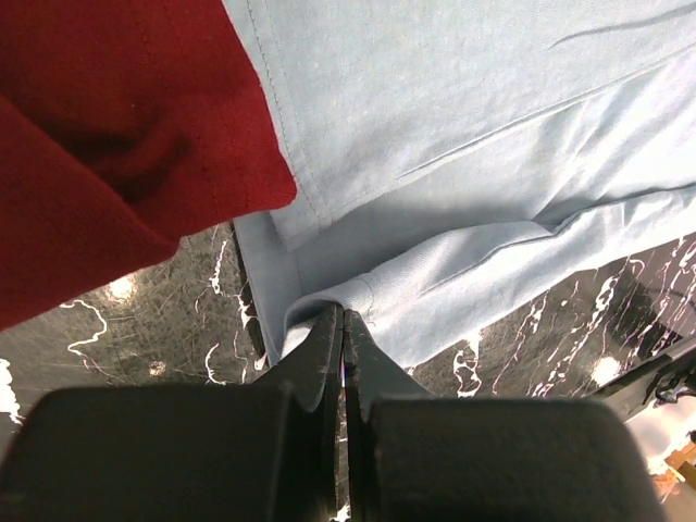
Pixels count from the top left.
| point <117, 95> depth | 8.4 cm |
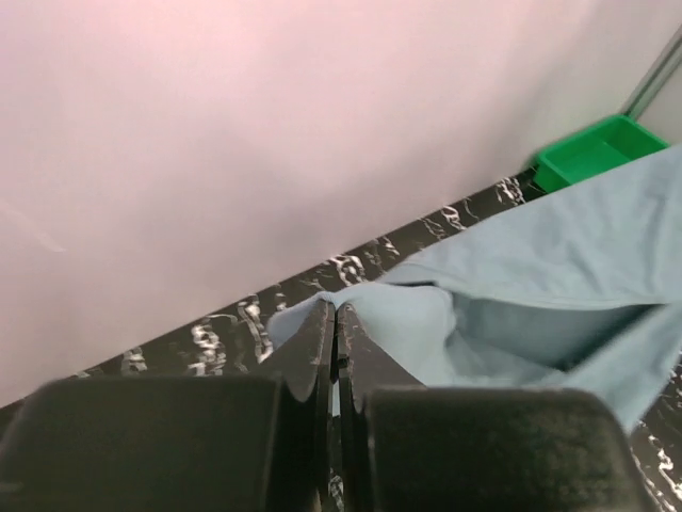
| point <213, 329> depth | 59.4 cm |
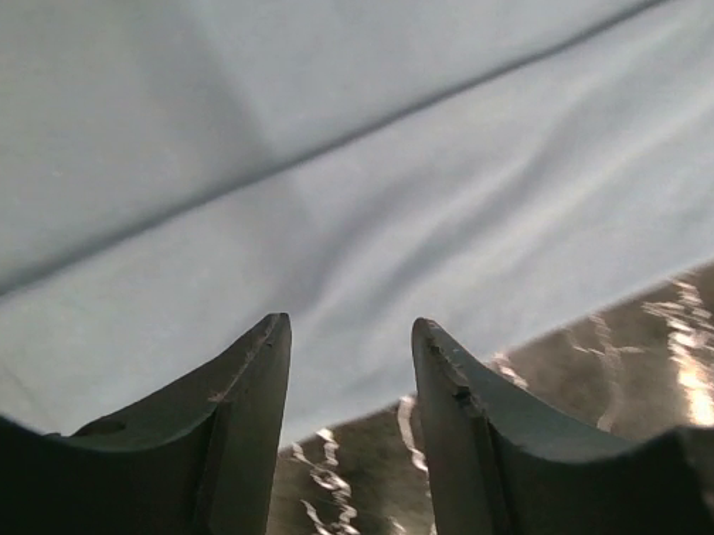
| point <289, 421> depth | 25.9 cm |
